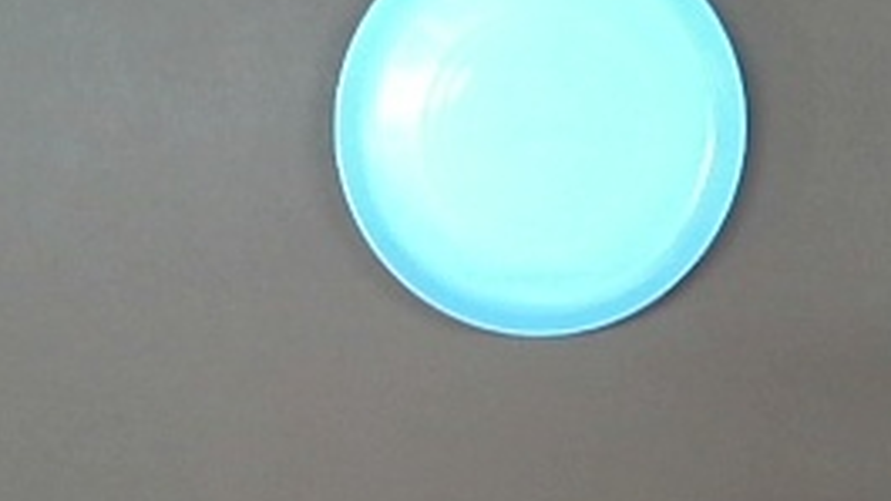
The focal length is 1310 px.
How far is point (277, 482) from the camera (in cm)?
63.7
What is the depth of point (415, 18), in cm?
58.4
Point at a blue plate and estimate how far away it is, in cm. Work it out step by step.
Position in the image: (543, 109)
Endpoints: (337, 126), (744, 126)
Size in pixels = 744 - 337 = 407 px
Real size ≈ 18.4 cm
Depth = focal length · real size / size in pixels = 1310 · 18.4 / 407 = 59.2 cm
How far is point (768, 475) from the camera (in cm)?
62.6
